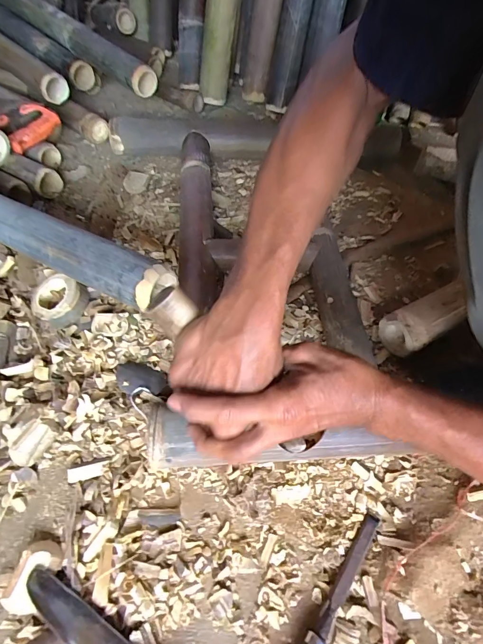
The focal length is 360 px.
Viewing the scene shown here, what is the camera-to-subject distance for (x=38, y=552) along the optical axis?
388 mm

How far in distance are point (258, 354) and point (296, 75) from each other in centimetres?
87.4

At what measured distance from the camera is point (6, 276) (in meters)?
0.584

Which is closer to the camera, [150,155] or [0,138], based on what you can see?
[0,138]

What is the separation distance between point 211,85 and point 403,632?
1.089 meters

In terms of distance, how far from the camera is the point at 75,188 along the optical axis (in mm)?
739

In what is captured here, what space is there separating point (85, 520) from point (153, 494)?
3.05 inches

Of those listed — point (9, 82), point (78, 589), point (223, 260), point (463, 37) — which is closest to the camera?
point (463, 37)

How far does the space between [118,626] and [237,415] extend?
27.5 cm

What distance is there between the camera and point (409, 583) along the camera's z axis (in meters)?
0.379

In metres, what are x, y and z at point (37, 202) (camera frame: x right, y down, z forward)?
(-0.383, -0.224, 0.680)

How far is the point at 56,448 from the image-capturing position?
1.498ft

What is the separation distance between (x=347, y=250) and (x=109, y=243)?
41.7 centimetres

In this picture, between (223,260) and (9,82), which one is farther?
(9,82)

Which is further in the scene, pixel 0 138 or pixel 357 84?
pixel 0 138

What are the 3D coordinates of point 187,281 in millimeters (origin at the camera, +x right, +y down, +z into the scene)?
(-76, -57, 509)

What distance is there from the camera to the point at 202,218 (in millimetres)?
620

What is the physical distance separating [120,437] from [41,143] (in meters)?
0.611

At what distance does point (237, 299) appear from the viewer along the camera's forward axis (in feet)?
0.931

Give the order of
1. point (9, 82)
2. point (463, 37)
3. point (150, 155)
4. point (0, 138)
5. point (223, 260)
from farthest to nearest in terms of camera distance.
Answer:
1. point (9, 82)
2. point (150, 155)
3. point (0, 138)
4. point (223, 260)
5. point (463, 37)

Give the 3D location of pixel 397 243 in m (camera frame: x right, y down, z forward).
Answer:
(0.288, -0.144, 0.666)

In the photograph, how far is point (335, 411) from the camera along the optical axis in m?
0.303

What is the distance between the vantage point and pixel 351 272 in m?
0.642
